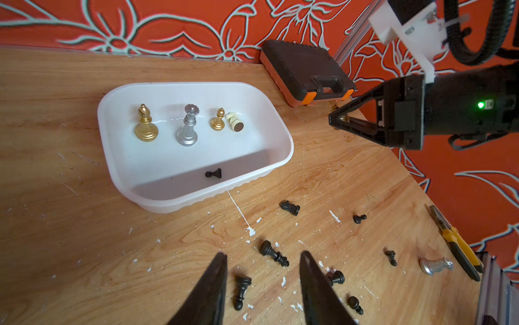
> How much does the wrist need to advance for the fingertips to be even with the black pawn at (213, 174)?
6.9 inches ahead.
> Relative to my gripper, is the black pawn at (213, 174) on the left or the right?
The black pawn at (213, 174)? left.
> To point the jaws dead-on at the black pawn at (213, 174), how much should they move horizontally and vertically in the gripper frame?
Move the gripper 2.9 inches left and 2.3 inches down.
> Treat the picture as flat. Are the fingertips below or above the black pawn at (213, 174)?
The fingertips appear below the black pawn at (213, 174) in the picture.
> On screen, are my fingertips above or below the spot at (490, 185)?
The fingertips appear below the spot at (490, 185) in the picture.
